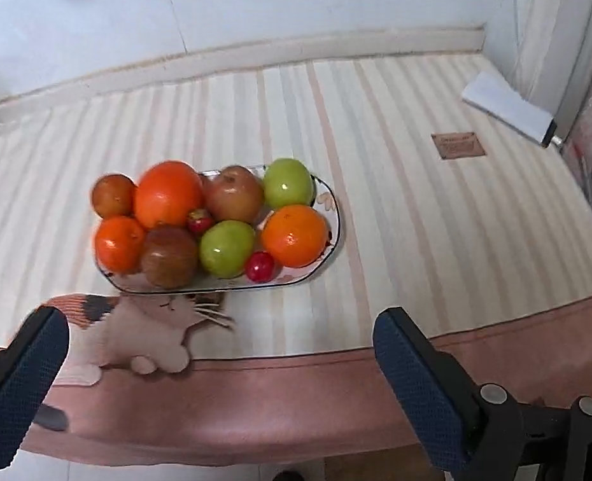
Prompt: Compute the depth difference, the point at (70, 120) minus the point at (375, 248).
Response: 6.1 in

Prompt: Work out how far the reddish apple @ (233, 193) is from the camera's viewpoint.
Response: 15.4 in

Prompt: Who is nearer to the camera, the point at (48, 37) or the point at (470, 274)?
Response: the point at (470, 274)

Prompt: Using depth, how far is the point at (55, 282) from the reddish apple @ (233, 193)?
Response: 9.8 in

